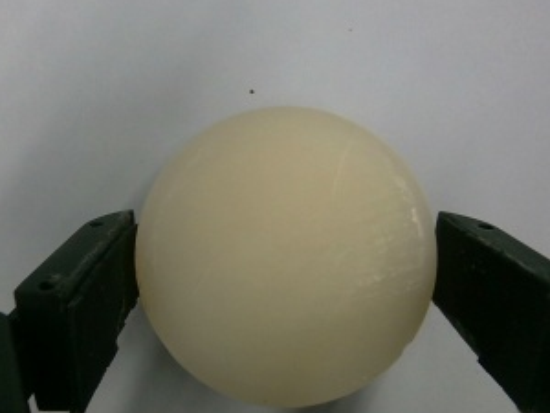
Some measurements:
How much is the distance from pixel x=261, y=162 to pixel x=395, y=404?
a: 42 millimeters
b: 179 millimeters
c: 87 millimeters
c
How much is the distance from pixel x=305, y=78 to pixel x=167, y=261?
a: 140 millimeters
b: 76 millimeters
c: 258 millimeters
b
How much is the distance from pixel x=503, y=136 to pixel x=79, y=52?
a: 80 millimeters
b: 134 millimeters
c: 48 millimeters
b
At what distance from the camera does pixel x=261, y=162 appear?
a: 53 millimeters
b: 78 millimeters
b
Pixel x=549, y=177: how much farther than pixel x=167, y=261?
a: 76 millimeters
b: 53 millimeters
b
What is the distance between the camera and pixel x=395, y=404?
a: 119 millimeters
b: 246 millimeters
a
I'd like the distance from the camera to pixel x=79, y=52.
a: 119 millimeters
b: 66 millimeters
a
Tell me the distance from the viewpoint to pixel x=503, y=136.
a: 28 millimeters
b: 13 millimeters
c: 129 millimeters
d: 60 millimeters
c
